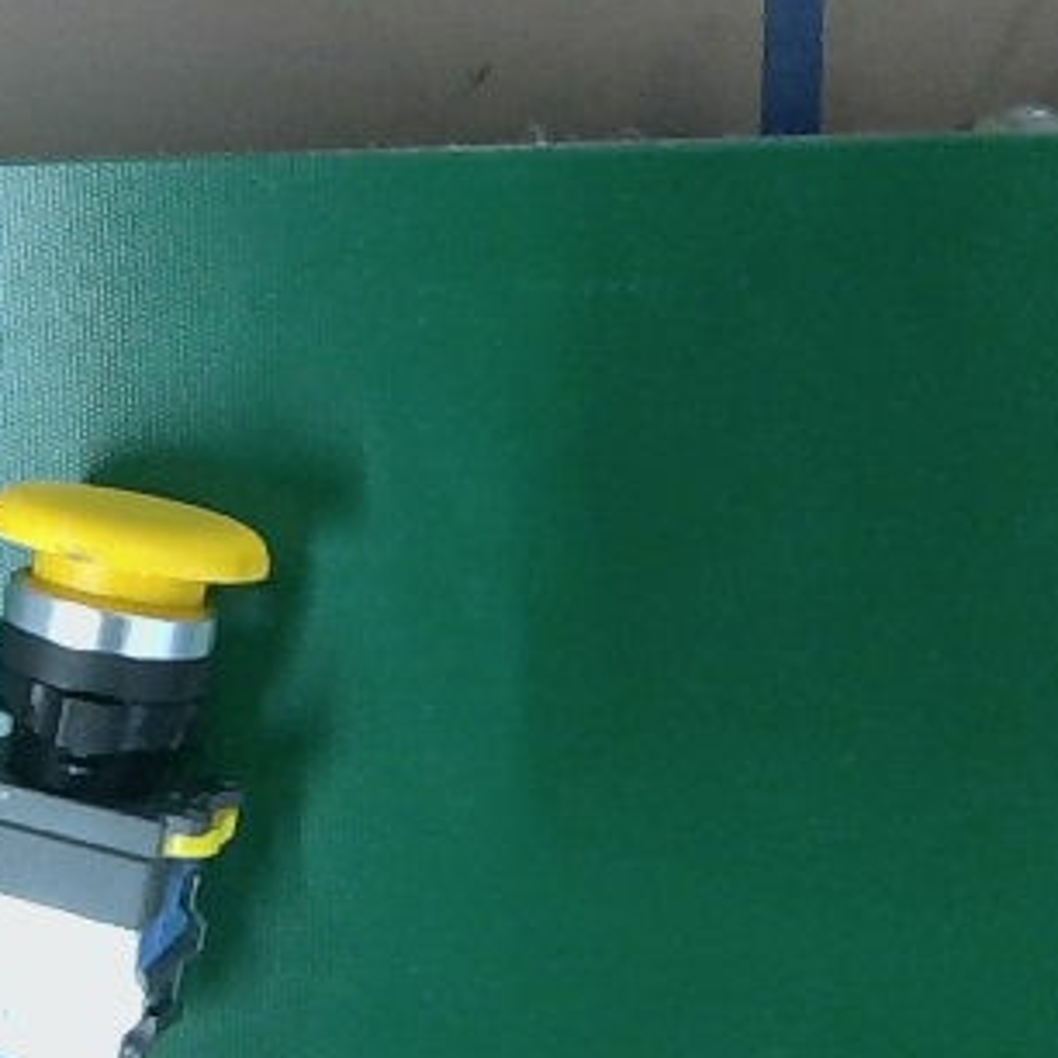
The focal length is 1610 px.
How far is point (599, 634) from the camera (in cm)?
22.8
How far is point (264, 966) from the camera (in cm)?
23.8
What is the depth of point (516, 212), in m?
0.224
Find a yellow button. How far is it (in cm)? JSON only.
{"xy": [112, 548], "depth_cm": 20.9}
